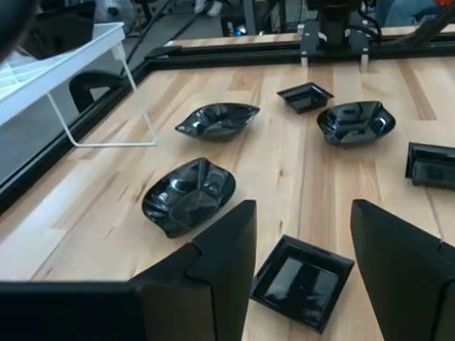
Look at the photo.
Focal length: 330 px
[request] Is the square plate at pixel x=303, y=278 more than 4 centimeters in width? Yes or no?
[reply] yes
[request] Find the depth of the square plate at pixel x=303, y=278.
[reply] 0.252 meters
